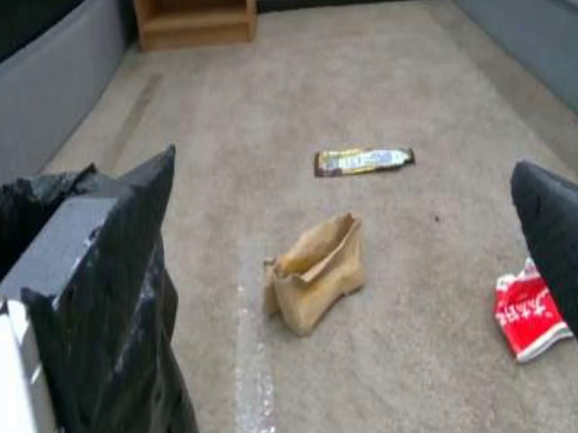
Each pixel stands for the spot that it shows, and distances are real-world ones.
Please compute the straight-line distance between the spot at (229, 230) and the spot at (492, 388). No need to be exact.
approximately 47 centimeters
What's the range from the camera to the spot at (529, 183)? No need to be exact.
approximately 12 centimeters
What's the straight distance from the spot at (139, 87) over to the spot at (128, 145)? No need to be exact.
approximately 31 centimeters
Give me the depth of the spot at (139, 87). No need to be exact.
approximately 132 centimeters
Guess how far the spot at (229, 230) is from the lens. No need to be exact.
approximately 81 centimeters
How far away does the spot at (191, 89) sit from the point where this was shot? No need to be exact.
approximately 128 centimeters
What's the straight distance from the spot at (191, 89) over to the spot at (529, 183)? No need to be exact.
approximately 125 centimeters
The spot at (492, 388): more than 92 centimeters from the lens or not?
no
